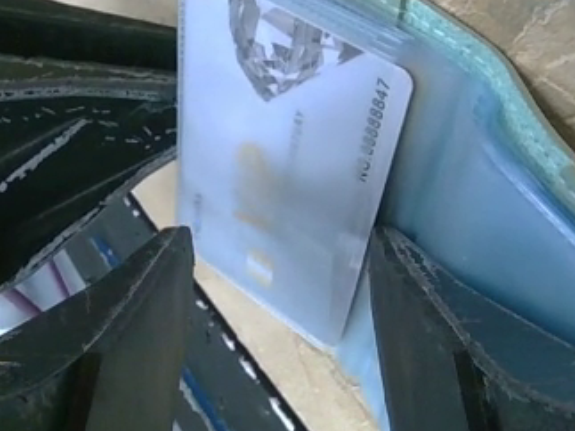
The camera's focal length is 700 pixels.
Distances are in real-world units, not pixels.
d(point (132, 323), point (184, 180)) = 3.5 in
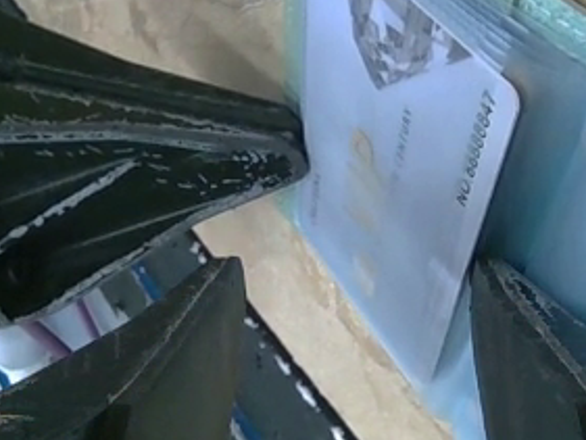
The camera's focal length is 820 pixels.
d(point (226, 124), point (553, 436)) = 4.2 in
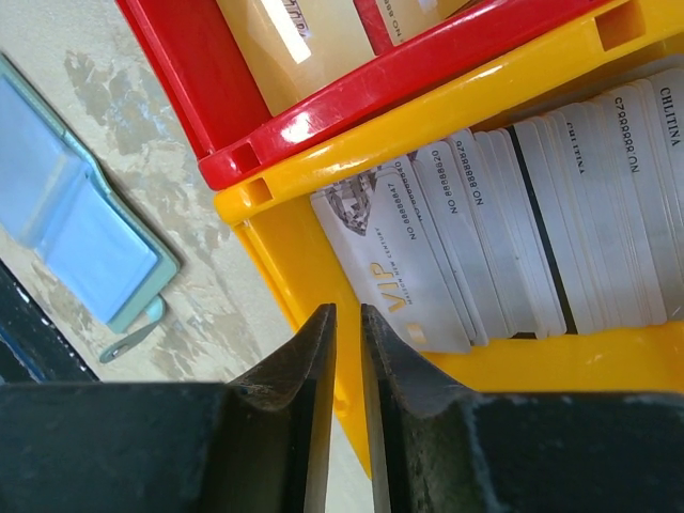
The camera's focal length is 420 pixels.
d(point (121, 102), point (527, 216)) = 8.2 in
